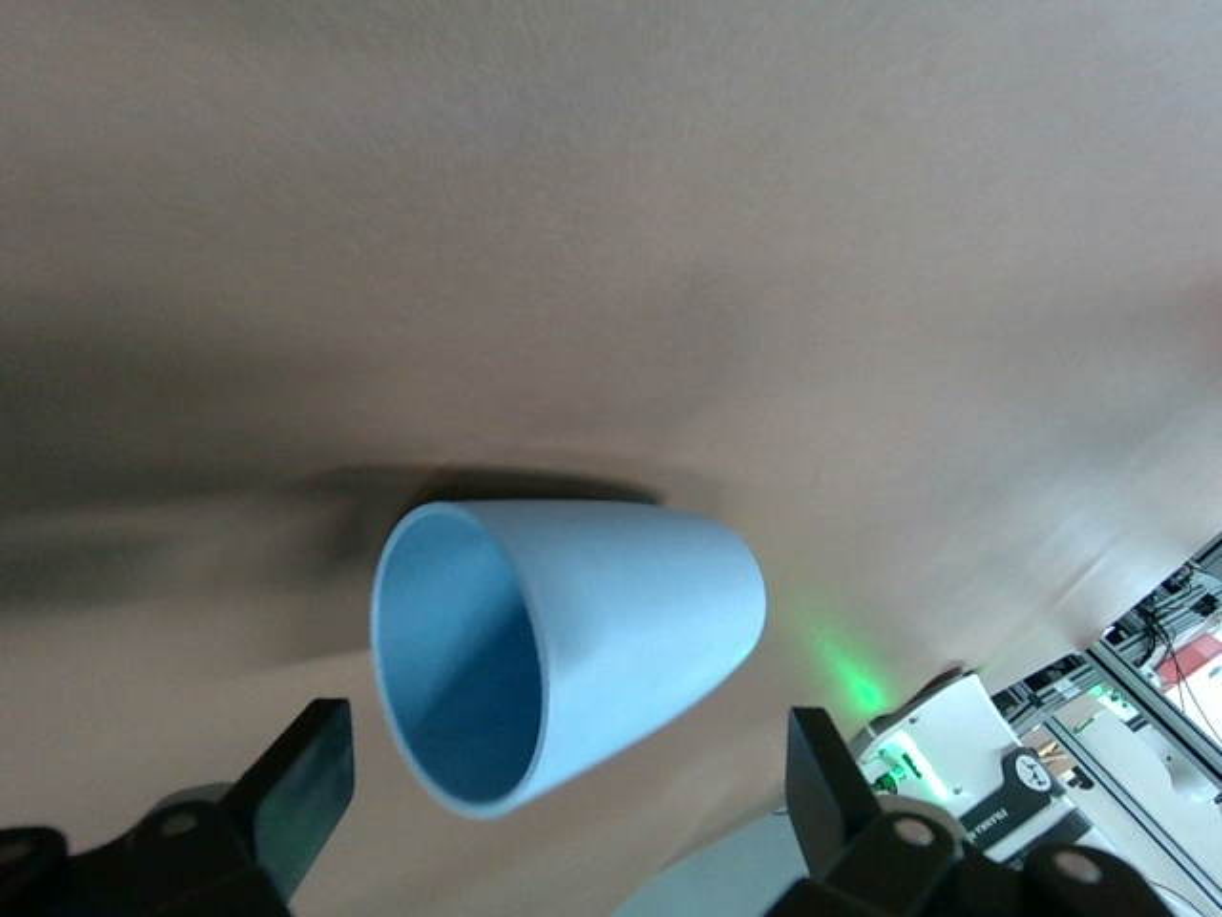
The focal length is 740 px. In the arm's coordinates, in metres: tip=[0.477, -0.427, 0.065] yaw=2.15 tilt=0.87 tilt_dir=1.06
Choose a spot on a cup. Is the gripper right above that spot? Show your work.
Cup: pixel (548, 631)
Where the gripper would land: (564, 734)
Offset right in the picture: about 0.004 m
Offset up in the picture: about 0.021 m
Picture right, in the arm's axes = (cos(yaw), sin(yaw)) = (cos(2.15), sin(2.15)) = (-0.547, 0.837)
Picture up, in the arm's axes = (-sin(yaw), cos(yaw)) = (-0.837, -0.547)
Move = offset right * picture right + offset up * picture up = 0.004 * (-0.547, 0.837) + 0.021 * (-0.837, -0.547) = (-0.020, -0.008) m
Goal = tip + move = (0.477, -0.427) + (-0.020, -0.008) = (0.457, -0.435) m
Distance to move = sqrt((-0.020)^2 + (-0.008)^2) = 0.022 m
Lined up (within 0.02 m)? 0.022 >= 0.02, so no
